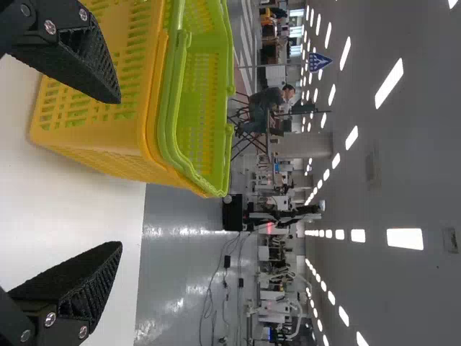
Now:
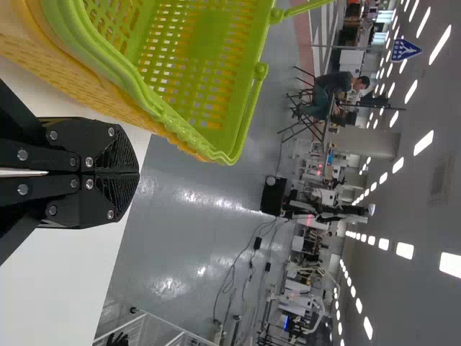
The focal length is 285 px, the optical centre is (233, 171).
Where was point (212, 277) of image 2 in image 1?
[191, 305]
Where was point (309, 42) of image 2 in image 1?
[236, 65]
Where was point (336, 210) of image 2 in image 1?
[292, 213]
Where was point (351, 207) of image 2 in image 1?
[305, 207]
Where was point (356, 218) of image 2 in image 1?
[311, 216]
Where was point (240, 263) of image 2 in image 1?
[215, 285]
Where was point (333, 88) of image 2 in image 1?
[267, 103]
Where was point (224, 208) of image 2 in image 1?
[190, 235]
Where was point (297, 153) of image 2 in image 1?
[246, 168]
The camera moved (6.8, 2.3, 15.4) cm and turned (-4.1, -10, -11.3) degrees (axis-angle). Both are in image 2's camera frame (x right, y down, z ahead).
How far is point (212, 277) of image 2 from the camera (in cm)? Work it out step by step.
In image 1: (191, 305)
Lens distortion: small
Without the rotation = (191, 305) rotated by (4.1, 10, 11.3) degrees = (219, 273)
Shift in x = 219 - 212 = 7 px, too small to triangulate
Depth by eye: about 304.7 cm
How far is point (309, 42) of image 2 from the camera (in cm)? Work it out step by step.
In image 1: (236, 65)
Lens distortion: small
Without the rotation = (236, 65) rotated by (4.1, 10, 11.3) degrees = (311, 46)
Shift in y = 46 - 42 = 4 px, too small to triangulate
Depth by eye: about 553.7 cm
